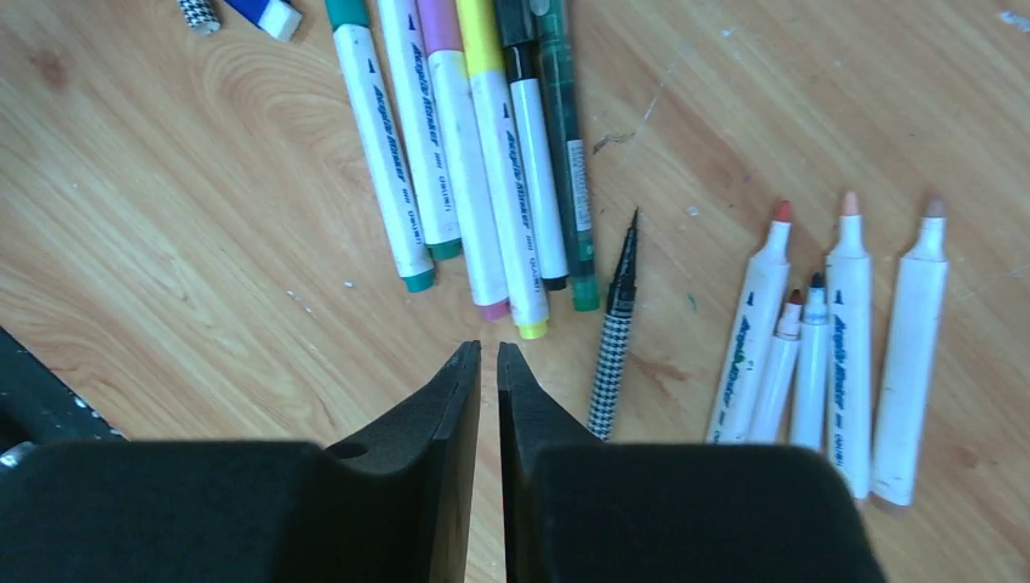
Along whichever side is longest, how long is the white marker at (924, 261)? Reply in plain English.
=> Best guess, 10 cm.
Estimate the true distance between the small yellow pen cap at (477, 23) and the thin green pen at (566, 139). Reply in plain English.
=> Approximately 5 cm.
Taking depth into account, what's the distance between the white pen at (849, 264) and the white marker at (924, 261)? Reply in plain English.
=> Around 2 cm.
